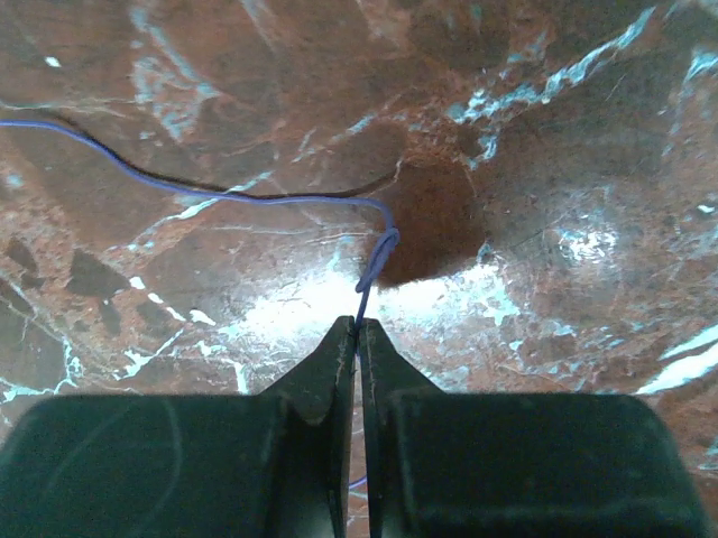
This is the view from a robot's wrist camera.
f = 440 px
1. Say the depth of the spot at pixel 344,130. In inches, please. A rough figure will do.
5 in
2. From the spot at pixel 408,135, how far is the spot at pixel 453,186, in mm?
21 mm
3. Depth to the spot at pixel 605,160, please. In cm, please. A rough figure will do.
13 cm
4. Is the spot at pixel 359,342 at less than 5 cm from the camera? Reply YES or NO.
NO
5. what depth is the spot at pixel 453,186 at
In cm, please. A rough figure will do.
14 cm
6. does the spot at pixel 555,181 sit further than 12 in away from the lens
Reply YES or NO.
NO
